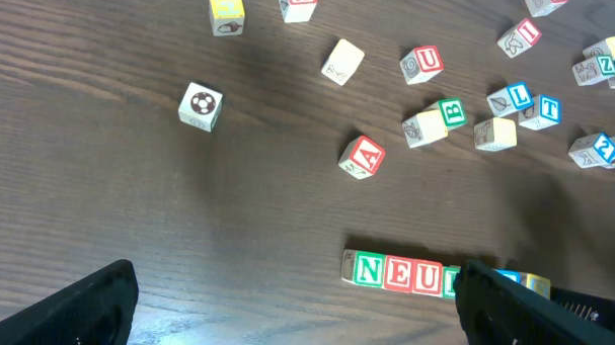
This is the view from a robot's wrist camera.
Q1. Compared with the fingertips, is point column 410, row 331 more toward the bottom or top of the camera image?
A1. bottom

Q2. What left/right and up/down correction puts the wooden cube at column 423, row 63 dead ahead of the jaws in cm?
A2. 14.1 cm to the right, 1.3 cm up

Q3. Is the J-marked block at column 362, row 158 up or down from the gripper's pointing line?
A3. down

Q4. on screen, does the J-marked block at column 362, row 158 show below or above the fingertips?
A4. above

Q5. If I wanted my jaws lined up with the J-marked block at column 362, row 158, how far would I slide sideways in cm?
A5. 6.7 cm to the right

